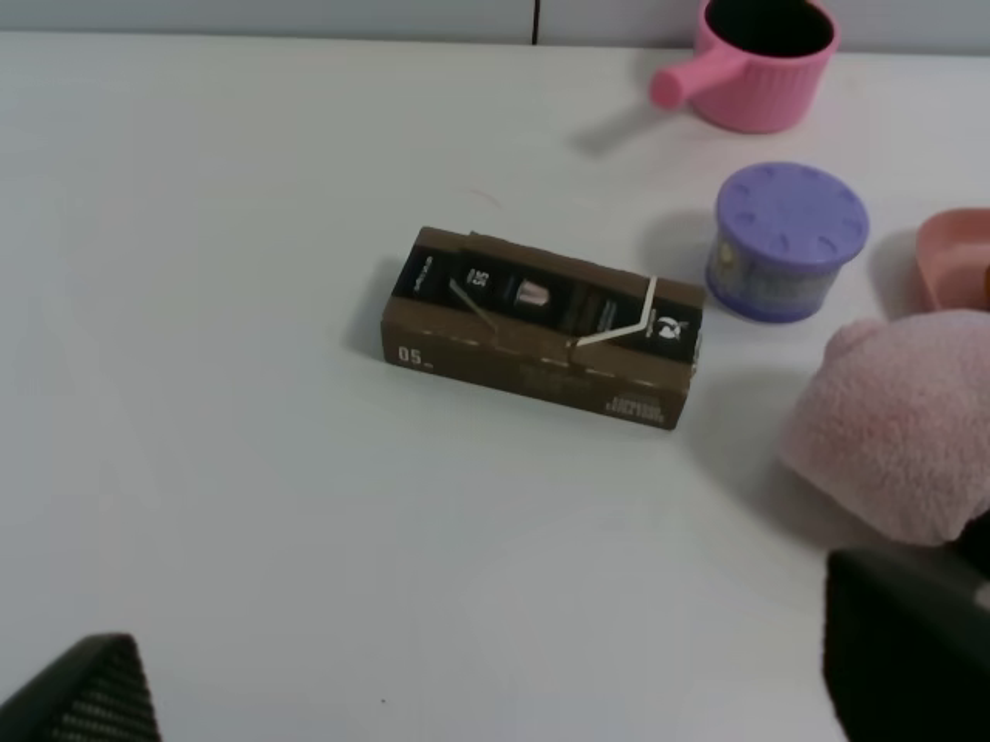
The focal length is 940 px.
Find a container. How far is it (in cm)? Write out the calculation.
Position in the image: (792, 223)
Endpoints: (777, 322), (800, 164)
Size in pixels = sqrt((800 - 777)**2 + (322 - 164)**2) = 160 px
True size ~ 8.5 cm
Distance = focal length * true size / size in pixels = 940 * 8.5 / 160 = 49.9 cm
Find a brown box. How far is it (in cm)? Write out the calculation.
Position in the image: (492, 313)
Endpoints: (395, 290), (695, 361)
Size in pixels = sqrt((695 - 395)**2 + (361 - 290)**2) = 308 px
True size ~ 15.0 cm
Distance = focal length * true size / size in pixels = 940 * 15.0 / 308 = 45.8 cm
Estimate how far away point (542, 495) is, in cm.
43.8
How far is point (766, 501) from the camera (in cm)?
44.3
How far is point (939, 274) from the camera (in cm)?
52.7
